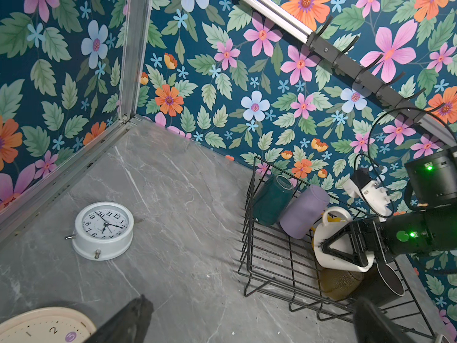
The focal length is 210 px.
Which way is the white clock at column 103, row 236 from the fingertips, left or right, and how far? Answer in centimetres. Digits only. Count right as positive.
-23.4
What is the depth value of the white clock at column 103, row 236? Answer in centimetres. Digits only.
33.9
